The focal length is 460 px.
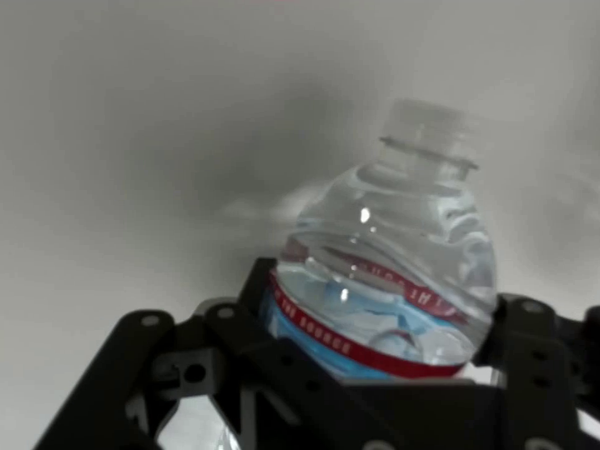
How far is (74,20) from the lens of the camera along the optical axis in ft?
0.501

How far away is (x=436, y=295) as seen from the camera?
136mm

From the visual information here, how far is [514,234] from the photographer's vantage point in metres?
0.183

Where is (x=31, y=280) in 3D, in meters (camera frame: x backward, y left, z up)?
(-0.175, 0.107, -0.022)

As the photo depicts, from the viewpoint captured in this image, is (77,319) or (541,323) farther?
(77,319)

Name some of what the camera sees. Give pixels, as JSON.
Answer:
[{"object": "clear water bottle", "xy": [395, 244]}]

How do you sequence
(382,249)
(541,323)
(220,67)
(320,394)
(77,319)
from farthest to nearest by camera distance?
(77,319), (220,67), (382,249), (541,323), (320,394)

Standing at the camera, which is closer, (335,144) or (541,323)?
(541,323)

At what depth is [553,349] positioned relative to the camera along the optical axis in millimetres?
101

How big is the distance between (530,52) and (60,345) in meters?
0.211

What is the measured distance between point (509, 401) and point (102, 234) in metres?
0.146

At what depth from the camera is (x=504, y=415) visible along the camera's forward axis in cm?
8.2

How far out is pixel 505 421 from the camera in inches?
3.09

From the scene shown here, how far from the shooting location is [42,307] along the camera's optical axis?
178mm

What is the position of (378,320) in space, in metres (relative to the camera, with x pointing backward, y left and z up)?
(-0.133, -0.022, -0.027)

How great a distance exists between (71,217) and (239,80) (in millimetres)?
82

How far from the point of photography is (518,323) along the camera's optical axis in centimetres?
11.8

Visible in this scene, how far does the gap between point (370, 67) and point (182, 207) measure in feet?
0.280
